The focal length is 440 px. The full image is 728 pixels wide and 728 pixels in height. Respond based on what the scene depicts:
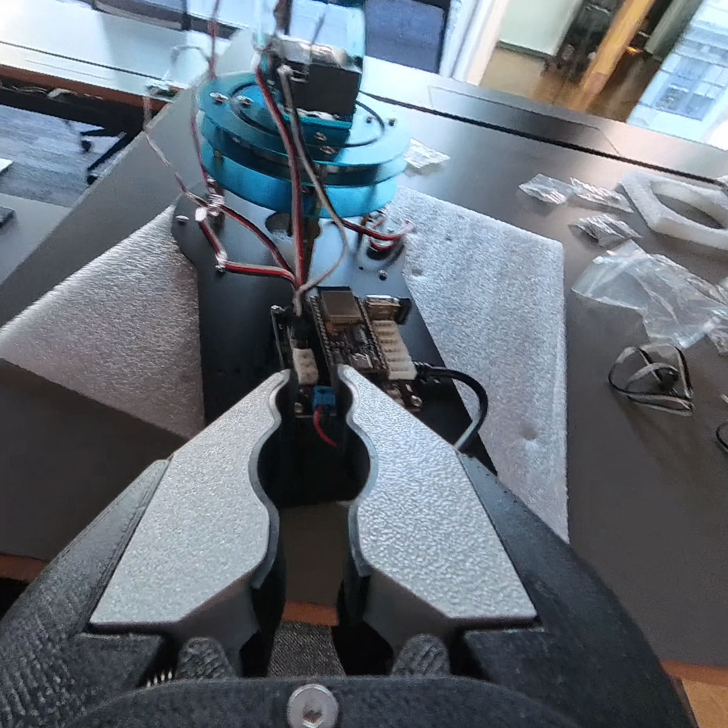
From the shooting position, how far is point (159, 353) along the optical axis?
210mm

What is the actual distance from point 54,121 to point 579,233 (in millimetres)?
3140

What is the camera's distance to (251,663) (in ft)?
0.482

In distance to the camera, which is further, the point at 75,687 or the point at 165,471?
the point at 165,471

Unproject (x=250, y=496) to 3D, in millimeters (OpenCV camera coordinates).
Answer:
(-23, 26, 81)

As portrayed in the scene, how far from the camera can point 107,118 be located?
1429 mm

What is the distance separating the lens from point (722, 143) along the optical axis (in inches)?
146.80

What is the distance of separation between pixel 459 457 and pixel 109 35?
2.194 metres

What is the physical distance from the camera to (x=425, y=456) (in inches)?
3.76

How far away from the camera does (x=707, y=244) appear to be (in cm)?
49.1

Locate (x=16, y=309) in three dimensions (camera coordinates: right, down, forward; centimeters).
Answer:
(-18.0, -2.6, 21.0)

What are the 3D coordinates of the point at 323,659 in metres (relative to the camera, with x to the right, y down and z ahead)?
(-0.096, 0.679, 0.915)

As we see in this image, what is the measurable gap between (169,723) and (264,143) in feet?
0.761

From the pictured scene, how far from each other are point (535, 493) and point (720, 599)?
0.293 feet

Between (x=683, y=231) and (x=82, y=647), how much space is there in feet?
1.890

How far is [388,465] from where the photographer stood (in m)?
0.092

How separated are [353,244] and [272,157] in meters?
0.098

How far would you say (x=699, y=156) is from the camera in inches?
28.40

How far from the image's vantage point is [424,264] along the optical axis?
33.2 cm
